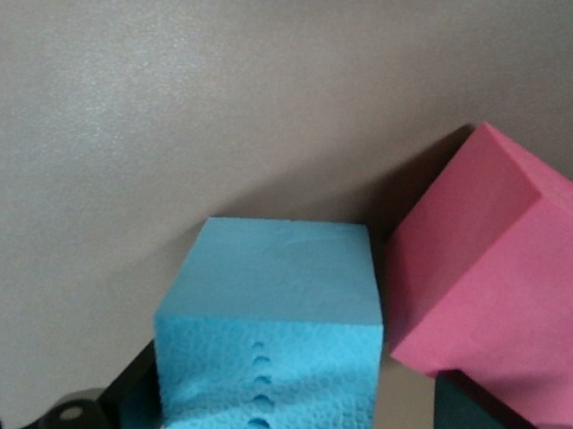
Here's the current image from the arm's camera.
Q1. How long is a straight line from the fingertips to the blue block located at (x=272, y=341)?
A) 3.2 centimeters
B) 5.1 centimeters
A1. B) 5.1 centimeters

